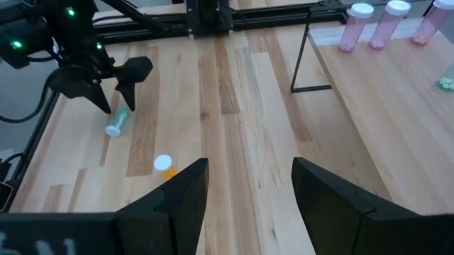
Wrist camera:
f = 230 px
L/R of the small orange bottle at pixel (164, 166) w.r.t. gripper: Left.
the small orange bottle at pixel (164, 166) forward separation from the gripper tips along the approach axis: 202mm.
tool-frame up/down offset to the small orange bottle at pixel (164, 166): Down by 117mm.
